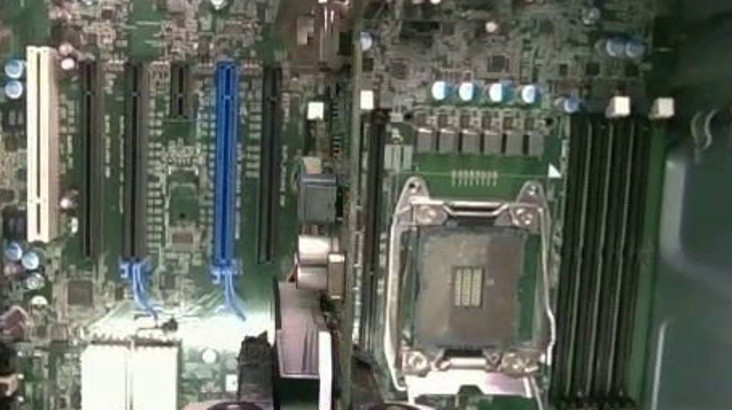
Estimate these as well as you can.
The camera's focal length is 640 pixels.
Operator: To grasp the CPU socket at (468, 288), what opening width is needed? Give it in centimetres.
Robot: It's about 7.7 cm across.
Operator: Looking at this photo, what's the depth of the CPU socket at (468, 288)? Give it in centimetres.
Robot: About 30.0 cm.
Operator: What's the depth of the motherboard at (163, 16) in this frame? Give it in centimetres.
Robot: 28.6 cm.
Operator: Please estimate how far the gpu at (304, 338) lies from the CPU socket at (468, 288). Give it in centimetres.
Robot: 18.7 cm
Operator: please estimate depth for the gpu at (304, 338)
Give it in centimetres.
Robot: Close to 13.5 cm.
